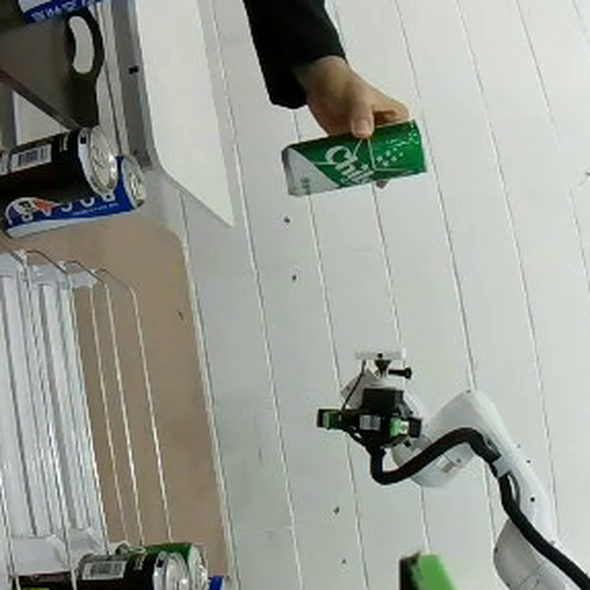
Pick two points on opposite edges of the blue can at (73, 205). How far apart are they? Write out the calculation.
Physical size ≈ 13.3 cm
Edges: (7, 233), (141, 177)
Apparent size = √((141 − 7)² + (233 − 177)²) = 145 px
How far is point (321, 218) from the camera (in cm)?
214.4
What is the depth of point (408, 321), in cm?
207.5
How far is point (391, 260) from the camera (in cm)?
209.3
